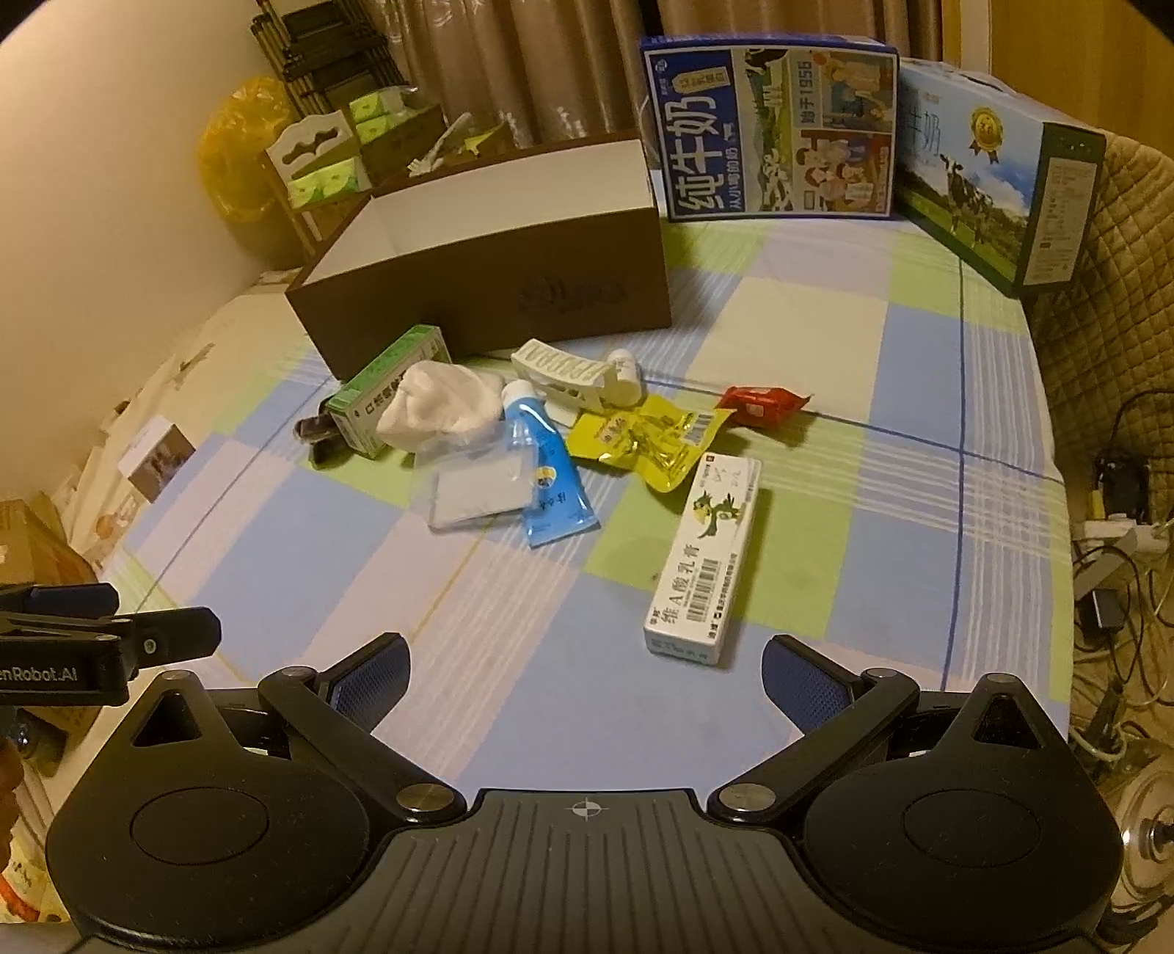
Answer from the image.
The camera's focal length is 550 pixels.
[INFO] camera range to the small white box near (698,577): 11.1 in
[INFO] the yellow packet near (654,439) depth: 14.2 in
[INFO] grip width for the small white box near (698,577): 1.5 in
